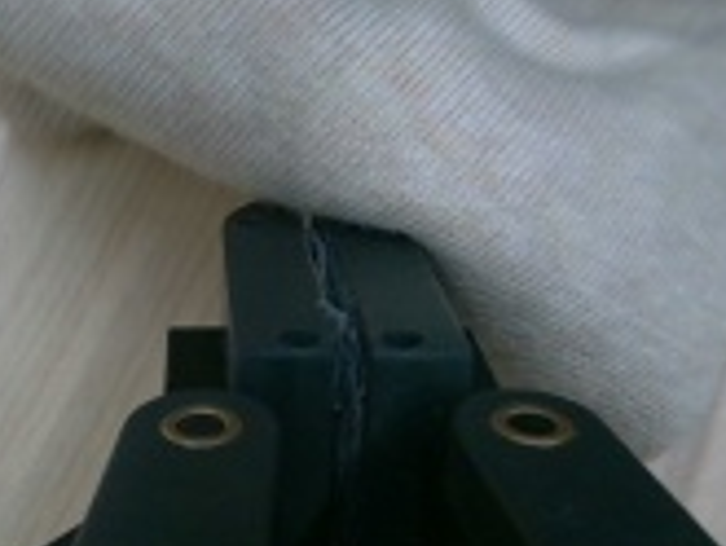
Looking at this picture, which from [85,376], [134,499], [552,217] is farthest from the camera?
[85,376]

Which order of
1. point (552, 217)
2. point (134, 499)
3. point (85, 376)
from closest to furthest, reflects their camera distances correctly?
point (134, 499), point (552, 217), point (85, 376)

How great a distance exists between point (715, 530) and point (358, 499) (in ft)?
0.212

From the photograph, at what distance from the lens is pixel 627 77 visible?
3.68 inches

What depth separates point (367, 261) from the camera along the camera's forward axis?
0.086m

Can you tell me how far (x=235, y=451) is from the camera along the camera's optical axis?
0.069m

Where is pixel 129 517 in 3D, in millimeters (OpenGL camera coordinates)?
(-16, -16, -62)

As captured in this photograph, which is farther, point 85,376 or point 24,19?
point 85,376

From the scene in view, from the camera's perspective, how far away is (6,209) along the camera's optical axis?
117 millimetres

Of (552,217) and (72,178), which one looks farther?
(72,178)

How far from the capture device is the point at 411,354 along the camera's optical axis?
7.6cm

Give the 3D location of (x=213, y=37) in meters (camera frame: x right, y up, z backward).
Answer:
(-0.012, 0.019, -0.078)

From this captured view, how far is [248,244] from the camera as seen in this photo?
0.091 metres

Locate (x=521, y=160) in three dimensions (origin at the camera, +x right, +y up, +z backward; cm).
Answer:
(1.3, 1.0, -8.4)

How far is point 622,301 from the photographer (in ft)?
0.285

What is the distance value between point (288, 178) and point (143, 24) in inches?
0.72

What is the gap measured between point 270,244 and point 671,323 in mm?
37

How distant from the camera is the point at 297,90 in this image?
7.9 cm

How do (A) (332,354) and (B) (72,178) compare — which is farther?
(B) (72,178)

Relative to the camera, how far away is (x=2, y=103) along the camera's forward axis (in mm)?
119

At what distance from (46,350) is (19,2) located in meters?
0.048
